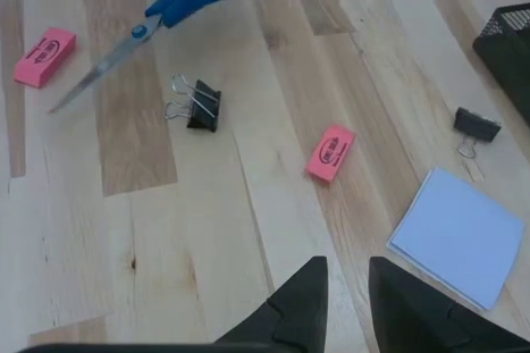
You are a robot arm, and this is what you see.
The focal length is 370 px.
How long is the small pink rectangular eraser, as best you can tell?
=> It measures roughly 5.2 centimetres.
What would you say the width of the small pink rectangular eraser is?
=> 2.2 centimetres wide.
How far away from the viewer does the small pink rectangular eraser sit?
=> Approximately 26.2 centimetres.
